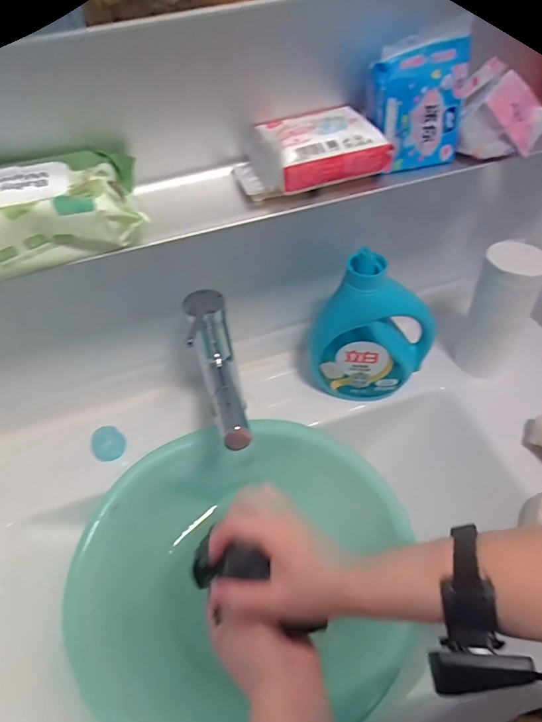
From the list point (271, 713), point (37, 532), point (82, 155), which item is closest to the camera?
point (271, 713)

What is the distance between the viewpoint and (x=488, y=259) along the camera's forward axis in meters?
0.513

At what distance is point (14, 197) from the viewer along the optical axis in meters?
0.336

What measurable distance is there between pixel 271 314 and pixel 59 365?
1.081 ft

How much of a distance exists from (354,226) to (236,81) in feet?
0.903

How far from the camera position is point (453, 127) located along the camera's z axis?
38.4cm

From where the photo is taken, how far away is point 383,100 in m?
0.370

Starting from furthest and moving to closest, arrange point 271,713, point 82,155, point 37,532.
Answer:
1. point 37,532
2. point 82,155
3. point 271,713

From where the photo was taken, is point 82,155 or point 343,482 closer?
point 82,155

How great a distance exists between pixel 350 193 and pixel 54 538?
538 mm

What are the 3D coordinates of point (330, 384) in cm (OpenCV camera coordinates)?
(8.3, 3.3, 62.0)

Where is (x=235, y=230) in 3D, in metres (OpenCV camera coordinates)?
(-0.054, -0.199, 0.676)

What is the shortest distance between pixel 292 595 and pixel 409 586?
91mm

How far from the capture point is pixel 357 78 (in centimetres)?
40.2

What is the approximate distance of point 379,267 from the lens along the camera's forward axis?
488 millimetres

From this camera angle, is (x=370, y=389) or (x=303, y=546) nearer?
(x=303, y=546)

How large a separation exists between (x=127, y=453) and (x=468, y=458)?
0.469 m

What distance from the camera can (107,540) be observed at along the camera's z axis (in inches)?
20.72

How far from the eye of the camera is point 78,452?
1.967ft

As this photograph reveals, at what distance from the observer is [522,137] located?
1.224 ft

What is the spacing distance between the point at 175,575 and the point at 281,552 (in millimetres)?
268

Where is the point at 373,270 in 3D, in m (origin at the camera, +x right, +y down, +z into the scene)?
(0.113, -0.100, 0.488)

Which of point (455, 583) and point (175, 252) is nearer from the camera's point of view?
point (455, 583)
